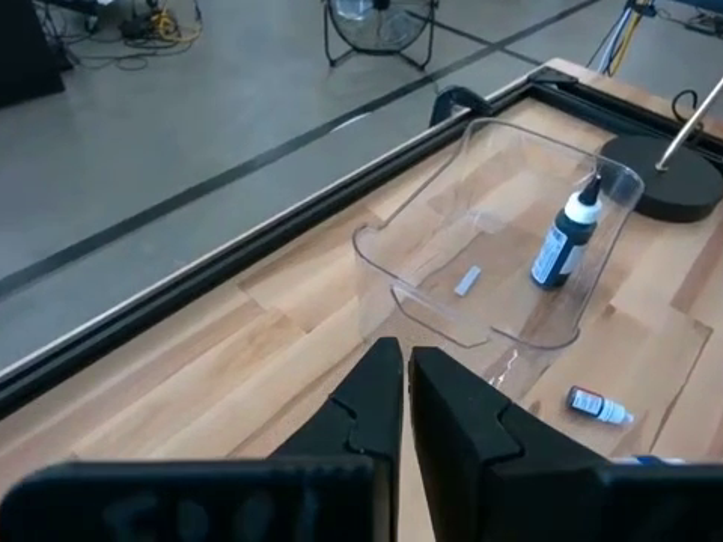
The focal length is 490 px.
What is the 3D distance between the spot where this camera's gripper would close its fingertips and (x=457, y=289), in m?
0.368

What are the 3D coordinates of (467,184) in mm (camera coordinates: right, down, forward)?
(125, -102, 577)

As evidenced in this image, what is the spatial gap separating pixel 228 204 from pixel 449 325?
1614 mm

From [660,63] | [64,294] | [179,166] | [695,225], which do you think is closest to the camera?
[695,225]

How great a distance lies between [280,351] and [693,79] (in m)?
2.958

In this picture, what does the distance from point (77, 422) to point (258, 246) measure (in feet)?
0.684

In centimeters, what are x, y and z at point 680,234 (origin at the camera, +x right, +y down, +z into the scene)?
(35.9, -4.2, 54.4)

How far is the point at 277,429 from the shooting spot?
1.175ft

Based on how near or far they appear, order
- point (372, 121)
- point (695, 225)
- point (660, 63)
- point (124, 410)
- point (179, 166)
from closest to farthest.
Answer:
1. point (124, 410)
2. point (695, 225)
3. point (179, 166)
4. point (372, 121)
5. point (660, 63)

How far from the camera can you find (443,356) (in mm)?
95

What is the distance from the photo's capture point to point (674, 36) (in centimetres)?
285.9

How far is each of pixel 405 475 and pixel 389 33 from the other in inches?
106.70

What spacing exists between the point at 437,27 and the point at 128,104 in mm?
1876

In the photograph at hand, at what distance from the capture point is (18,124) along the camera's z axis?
6.849 ft

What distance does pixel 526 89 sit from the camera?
741 mm

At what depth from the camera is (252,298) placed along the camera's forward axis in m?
0.441

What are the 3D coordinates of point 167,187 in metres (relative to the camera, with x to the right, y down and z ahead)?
(-0.740, -0.319, 1.867)

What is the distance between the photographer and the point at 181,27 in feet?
9.276

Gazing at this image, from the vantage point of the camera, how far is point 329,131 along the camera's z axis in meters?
2.183

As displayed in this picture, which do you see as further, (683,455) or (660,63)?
(660,63)

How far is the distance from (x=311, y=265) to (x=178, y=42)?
273.4 cm

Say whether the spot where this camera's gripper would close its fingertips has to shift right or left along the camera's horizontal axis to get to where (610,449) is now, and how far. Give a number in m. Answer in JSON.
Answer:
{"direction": "right", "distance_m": 0.178}

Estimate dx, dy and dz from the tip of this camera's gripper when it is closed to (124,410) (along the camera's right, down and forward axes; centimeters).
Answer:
(-18.7, 8.3, 25.1)

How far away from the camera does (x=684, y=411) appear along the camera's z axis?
0.391 m

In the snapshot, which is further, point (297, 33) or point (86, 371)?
point (297, 33)

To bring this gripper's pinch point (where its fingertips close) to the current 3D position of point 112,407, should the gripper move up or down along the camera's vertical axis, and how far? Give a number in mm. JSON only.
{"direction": "down", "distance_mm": 81}

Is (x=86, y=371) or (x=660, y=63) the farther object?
(x=660, y=63)
